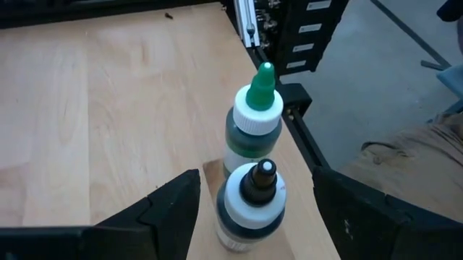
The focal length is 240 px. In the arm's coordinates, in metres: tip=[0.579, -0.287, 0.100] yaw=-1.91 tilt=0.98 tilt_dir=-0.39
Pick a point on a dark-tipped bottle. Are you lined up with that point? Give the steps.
Dark-tipped bottle: pixel (252, 206)
Going straight down, the gripper lands at: (255, 173)
Offset right in the image ≈ -0.001 m
Offset up in the image ≈ -0.013 m
Image right, in the arm's axes = (cos(yaw), sin(yaw)) = (cos(-1.91), sin(-1.91)) = (-0.333, -0.943)
Image up, in the arm's axes = (-sin(yaw), cos(yaw)) = (0.943, -0.333)
Move = offset right × image right + offset up × image up = -0.001 × (-0.333, -0.943) + (-0.013) × (0.943, -0.333) = (-0.012, 0.005) m
Target = tip + move = (0.579, -0.287) + (-0.012, 0.005) = (0.567, -0.282) m
Distance to move = √((-0.012)² + 0.005²) = 0.013 m
Lined up (within 0.02 m)? 0.013 < 0.02, so yes
